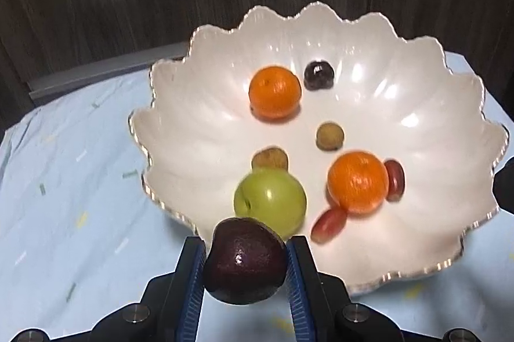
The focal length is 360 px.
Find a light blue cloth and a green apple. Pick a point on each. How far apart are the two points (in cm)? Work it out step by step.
Light blue cloth: at (57, 202), depth ~ 28.3 cm
Green apple: at (270, 200), depth ~ 22.0 cm
Gap in the image plane ~ 18.2 cm
Depth gap = 28.3 - 22.0 = 6.3 cm
Total distance = sqrt(gap in the image plane**2 + depth gap**2) = sqrt(18.2**2 + 6.3**2) = 19.3 cm
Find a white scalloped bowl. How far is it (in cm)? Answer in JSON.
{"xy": [434, 109], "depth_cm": 28.9}
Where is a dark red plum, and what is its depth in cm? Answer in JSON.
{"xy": [245, 268], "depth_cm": 10.5}
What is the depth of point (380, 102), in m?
0.325
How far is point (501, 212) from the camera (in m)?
0.240
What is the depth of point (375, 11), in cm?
52.9
